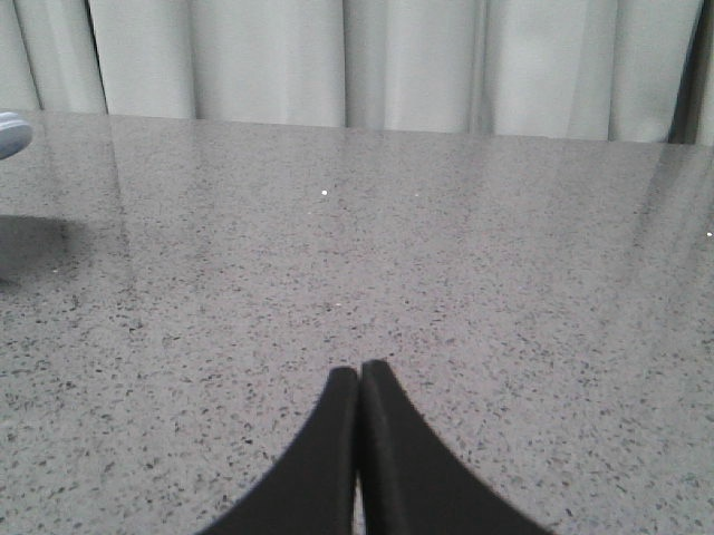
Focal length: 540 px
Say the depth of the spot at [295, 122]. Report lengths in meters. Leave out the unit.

0.609

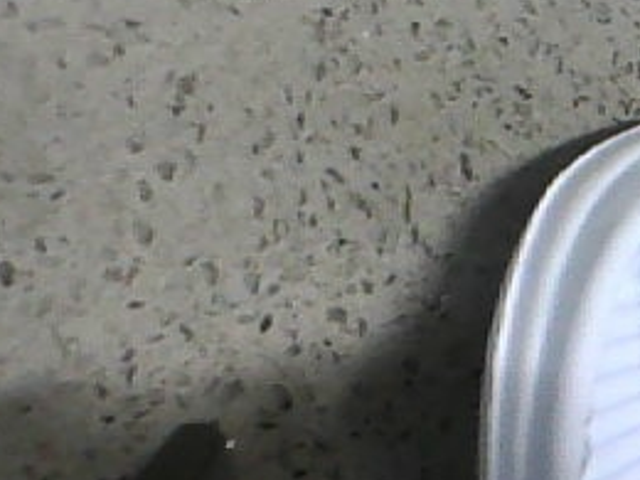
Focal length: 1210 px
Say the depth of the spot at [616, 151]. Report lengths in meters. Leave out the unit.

0.180

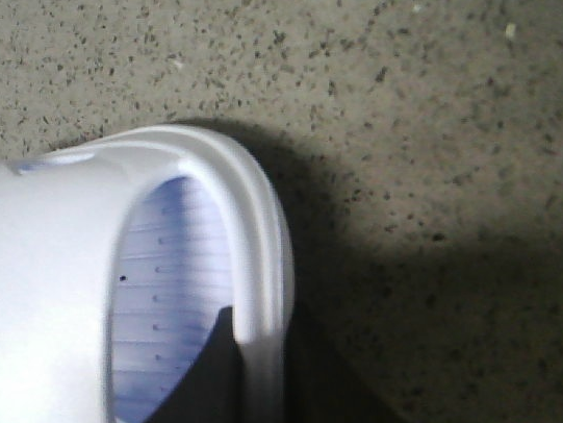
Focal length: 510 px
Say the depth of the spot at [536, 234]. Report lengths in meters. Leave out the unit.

0.109

